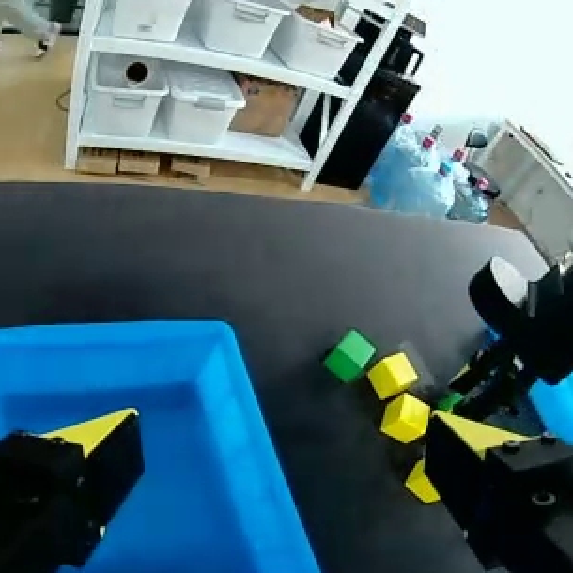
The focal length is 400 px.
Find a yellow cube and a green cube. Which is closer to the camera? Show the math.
Yellow cube: at (404, 419), depth ≈ 30.7 cm
Green cube: at (354, 350), depth ≈ 34.2 cm
Comparison: 30.7 < 34.2
Answer: yellow cube
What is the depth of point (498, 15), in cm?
195.9
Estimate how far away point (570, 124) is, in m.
2.65
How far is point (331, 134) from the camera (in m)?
1.68
